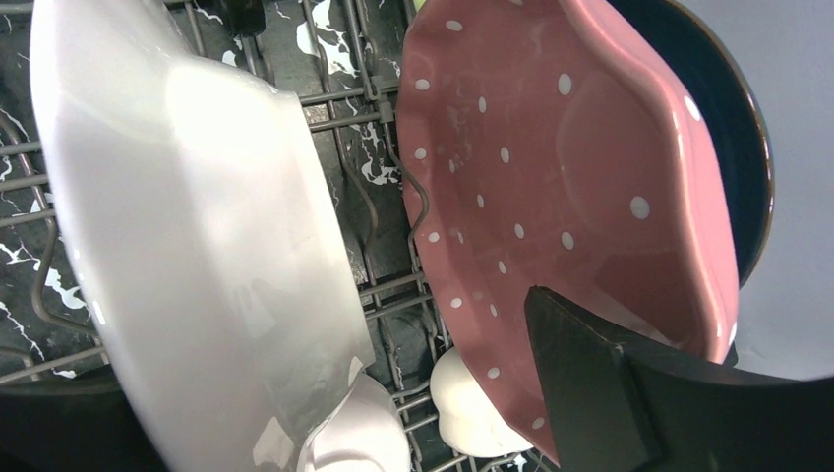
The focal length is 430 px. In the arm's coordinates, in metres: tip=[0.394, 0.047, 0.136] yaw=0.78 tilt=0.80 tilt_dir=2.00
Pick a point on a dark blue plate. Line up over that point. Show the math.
Dark blue plate: pixel (749, 147)
Where the gripper would land: (347, 248)
Error right in the image ≈ 0.106 m
Error up in the image ≈ 0.050 m
Image right, in the arm's axes = (cos(yaw), sin(yaw)) = (cos(0.78), sin(0.78)) = (0.711, 0.703)
Image up, in the arm's axes = (-sin(yaw), cos(yaw)) = (-0.703, 0.711)
Move = error right × image right + error up × image up = 0.106 × (0.711, 0.703) + 0.050 × (-0.703, 0.711) = (0.040, 0.110) m
New position = tip + move = (0.394, 0.047) + (0.040, 0.110) = (0.434, 0.157) m
Length of the move = √(0.040² + 0.110²) = 0.117 m
Lined up before the move (within 0.02 m)? 0.117 ≥ 0.02, so no
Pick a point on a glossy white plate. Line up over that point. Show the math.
Glossy white plate: pixel (197, 246)
Where the gripper would land: (347, 248)
Error right in the image ≈ -0.061 m
Error up in the image ≈ 0.027 m
Image right, in the arm's axes = (cos(yaw), sin(yaw)) = (cos(0.78), sin(0.78)) = (0.711, 0.703)
Image up, in the arm's axes = (-sin(yaw), cos(yaw)) = (-0.703, 0.711)
Move = error right × image right + error up × image up = -0.061 × (0.711, 0.703) + 0.027 × (-0.703, 0.711) = (-0.062, -0.024) m
New position = tip + move = (0.394, 0.047) + (-0.062, -0.024) = (0.332, 0.023) m
Length of the move = √((-0.062)² + (-0.024)²) = 0.066 m
Lined up before the move (within 0.02 m)? 0.066 ≥ 0.02, so no
